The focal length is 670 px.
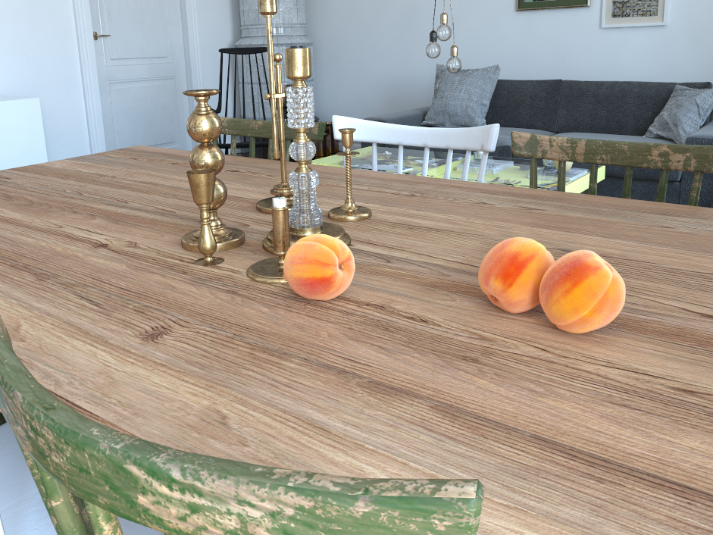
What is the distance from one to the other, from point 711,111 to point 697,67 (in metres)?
0.44

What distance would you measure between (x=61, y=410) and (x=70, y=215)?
3.16 ft

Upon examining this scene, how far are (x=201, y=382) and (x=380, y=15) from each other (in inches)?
219

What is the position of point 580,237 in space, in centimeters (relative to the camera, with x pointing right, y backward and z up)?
(35, -105, 5)

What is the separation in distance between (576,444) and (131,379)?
402 mm

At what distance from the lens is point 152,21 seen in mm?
5428

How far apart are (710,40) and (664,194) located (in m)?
3.70

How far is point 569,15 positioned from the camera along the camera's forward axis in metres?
4.74

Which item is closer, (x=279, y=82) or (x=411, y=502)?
(x=411, y=502)

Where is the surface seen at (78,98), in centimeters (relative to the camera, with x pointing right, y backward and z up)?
(-213, -499, 129)

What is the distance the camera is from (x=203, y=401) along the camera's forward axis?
0.61 m

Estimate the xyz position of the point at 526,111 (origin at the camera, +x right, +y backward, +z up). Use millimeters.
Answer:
(1224, -4696, 1120)

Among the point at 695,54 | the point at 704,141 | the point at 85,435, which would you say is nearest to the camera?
the point at 85,435

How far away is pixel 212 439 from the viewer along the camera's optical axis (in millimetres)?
549

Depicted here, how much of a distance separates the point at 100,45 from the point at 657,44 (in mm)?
4146

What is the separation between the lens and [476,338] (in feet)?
2.37

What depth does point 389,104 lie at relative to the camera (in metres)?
5.88

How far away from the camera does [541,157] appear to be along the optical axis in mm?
1385

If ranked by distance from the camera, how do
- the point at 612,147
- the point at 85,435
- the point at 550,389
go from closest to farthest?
1. the point at 85,435
2. the point at 550,389
3. the point at 612,147

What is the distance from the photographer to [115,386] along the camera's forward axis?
2.08ft

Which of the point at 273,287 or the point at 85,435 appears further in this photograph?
the point at 273,287

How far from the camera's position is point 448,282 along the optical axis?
0.88 meters

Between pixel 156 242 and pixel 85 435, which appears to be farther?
pixel 156 242
